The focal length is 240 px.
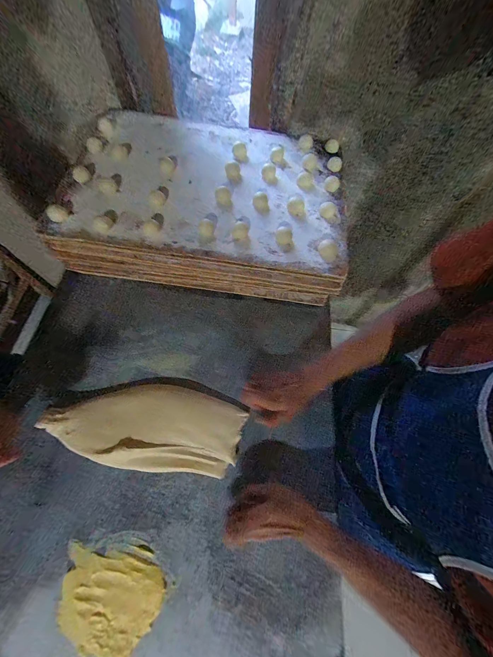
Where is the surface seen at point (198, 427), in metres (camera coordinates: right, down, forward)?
(-0.085, 0.178, 0.424)

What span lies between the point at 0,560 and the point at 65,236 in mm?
532

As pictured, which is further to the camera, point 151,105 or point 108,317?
point 151,105

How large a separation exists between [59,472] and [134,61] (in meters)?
0.91

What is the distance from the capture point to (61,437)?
404 millimetres

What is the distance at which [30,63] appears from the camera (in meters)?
0.60

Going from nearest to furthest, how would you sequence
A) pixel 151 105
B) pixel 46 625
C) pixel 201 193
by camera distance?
pixel 46 625, pixel 201 193, pixel 151 105

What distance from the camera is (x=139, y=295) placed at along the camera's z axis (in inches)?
21.63

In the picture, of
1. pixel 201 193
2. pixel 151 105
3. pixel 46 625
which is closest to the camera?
pixel 46 625

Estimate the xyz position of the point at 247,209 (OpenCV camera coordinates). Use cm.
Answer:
(0.1, -25.3, 50.3)

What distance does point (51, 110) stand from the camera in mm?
682

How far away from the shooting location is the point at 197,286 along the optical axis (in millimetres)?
542

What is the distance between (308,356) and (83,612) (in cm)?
52.1

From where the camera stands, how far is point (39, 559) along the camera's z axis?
1.154 ft

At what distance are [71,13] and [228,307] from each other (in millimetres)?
711

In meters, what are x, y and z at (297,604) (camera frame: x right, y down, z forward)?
(0.077, 0.411, 0.353)

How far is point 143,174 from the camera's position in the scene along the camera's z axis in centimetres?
52.9

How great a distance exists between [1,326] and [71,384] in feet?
0.65

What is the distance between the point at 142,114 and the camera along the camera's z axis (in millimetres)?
636

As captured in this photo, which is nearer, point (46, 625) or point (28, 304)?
point (46, 625)

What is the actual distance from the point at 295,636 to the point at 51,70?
1.26 meters

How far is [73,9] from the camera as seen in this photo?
0.50 meters
